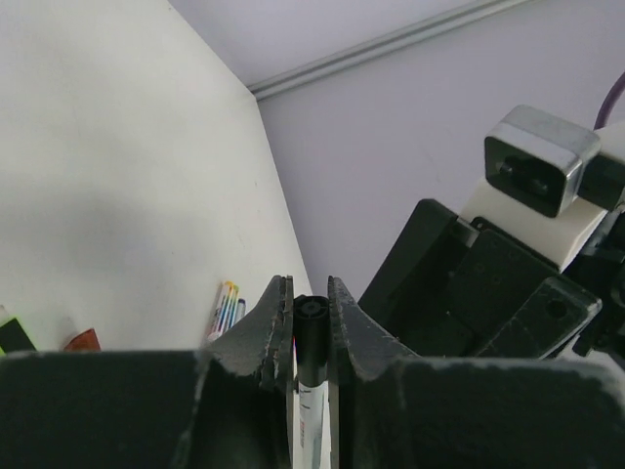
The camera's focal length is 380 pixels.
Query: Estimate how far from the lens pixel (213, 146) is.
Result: about 442 mm
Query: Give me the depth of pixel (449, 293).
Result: about 205 mm
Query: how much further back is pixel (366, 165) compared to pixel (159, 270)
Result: about 477 mm
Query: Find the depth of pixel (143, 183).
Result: about 279 mm
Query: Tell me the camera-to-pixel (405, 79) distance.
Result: about 732 mm
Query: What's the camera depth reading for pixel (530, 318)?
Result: about 169 mm
